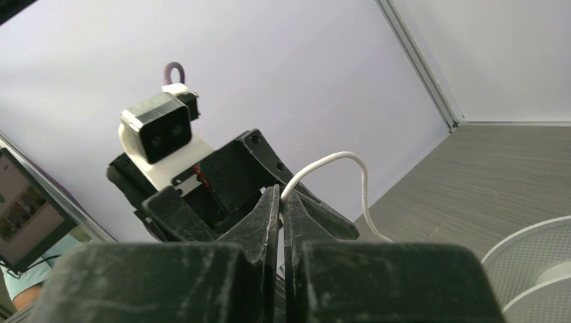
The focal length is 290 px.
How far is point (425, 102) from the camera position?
37.35 inches

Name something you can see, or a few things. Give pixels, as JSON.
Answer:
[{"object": "cable", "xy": [337, 157]}]

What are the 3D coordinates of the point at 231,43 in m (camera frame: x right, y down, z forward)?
(-0.149, -0.318, 0.774)

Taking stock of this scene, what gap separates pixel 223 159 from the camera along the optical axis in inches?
9.37

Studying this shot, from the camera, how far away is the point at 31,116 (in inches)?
27.09

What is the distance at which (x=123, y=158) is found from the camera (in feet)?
0.88

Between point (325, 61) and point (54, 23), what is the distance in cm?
67.5

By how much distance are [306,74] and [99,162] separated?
60.0cm

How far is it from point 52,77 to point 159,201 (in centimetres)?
72.0

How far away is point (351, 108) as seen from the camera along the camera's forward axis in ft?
2.91

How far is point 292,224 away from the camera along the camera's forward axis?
0.10 metres

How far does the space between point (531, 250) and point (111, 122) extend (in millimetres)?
846

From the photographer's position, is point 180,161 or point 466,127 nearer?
point 180,161

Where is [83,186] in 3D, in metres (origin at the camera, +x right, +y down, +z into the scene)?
(-0.520, 0.061, 0.738)

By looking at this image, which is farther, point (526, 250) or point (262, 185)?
point (526, 250)

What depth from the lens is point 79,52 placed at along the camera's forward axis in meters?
0.69

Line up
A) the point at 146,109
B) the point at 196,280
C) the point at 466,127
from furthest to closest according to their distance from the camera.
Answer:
the point at 466,127
the point at 146,109
the point at 196,280

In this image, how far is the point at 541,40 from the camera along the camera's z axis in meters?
0.60
